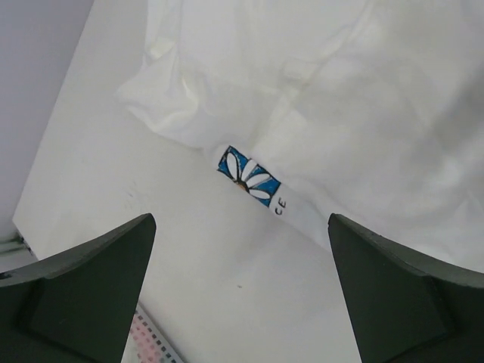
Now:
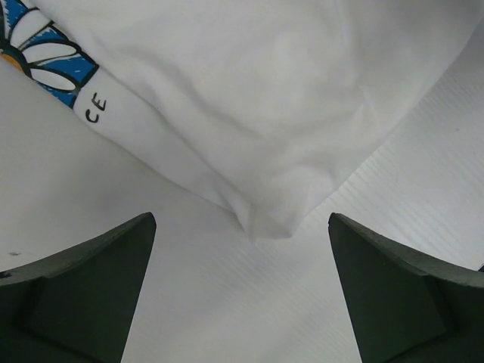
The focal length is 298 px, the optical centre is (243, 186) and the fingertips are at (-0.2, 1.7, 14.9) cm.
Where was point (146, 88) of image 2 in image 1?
[307, 195]
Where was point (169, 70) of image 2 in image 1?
[319, 184]
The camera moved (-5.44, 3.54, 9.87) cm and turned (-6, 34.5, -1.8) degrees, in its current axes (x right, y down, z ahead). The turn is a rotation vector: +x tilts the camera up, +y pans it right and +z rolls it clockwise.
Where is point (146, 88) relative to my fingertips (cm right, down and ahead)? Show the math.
Match in image 1: (307, 195)
Lens distortion: small
Corrected for the turn = (307, 195) rotated by (6, -34.5, 1.8) degrees = (120, 161)
Parallax in y = 161 − 88 = 73 px
Pixels from centre = 161 − 186 = -25 px
Depth = (focal length × move down − pixels from centre × move ahead) / parallax = (298 × 3.54 − (-25) × 9.87) / 73 = (1054.92 − (-246.75)) / 73 = 1301.67 / 73 = 17.8 cm
Right of the camera = (x − centre x) × depth / focal length = (146 − 243) × 17.8 / 298 = -5.8 cm
Down from the camera = (y − centre y) × depth / focal length = (88 − 186) × 17.8 / 298 = -5.9 cm
From the fingertips = (right, down, depth) − fingertips = (-5.8, -5.9, 17.8) − (-0.2, 1.7, 14.9) = (-5.6, -7.6, 2.9) cm
Between the fingers? no
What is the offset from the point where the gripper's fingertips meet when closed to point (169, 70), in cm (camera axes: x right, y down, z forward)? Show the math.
Match in image 1: (319, 184)
Lens distortion: small
Corrected for the turn = (319, 184) rotated by (6, -34.5, 1.8) degrees = (134, 151)
Parallax in y = 151 − 70 = 81 px
Pixels from centre = 151 − 186 = -35 px
Depth = (focal length × move down − pixels from centre × move ahead) / parallax = (298 × 3.54 − (-35) × 9.87) / 81 = (1054.92 − (-345.45)) / 81 = 1400.37 / 81 = 17.3 cm
Right of the camera = (x − centre x) × depth / focal length = (169 − 243) × 17.3 / 298 = -4.3 cm
Down from the camera = (y − centre y) × depth / focal length = (70 − 186) × 17.3 / 298 = -6.7 cm
From the fingertips = (right, down, depth) − fingertips = (-4.3, -6.7, 17.3) − (-0.2, 1.7, 14.9) = (-4.1, -8.4, 2.4) cm
Between the fingers? no
